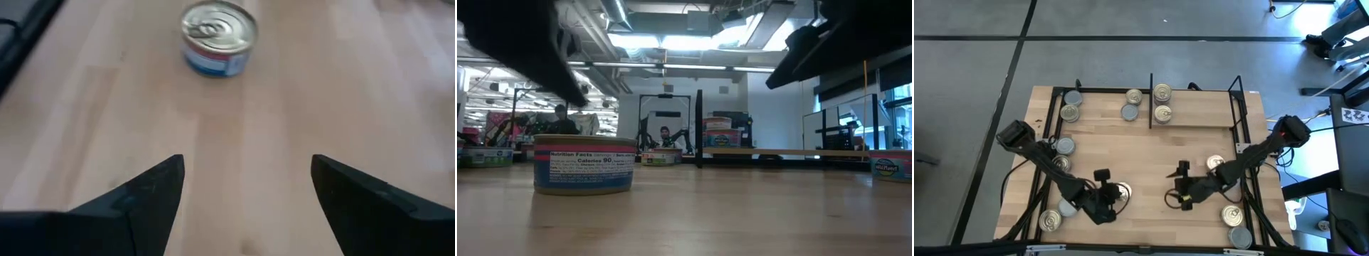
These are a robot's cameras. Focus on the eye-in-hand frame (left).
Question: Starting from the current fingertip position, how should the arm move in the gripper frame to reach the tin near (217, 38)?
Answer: left: 2.1 cm / up: 5.8 cm / forward: 16.9 cm

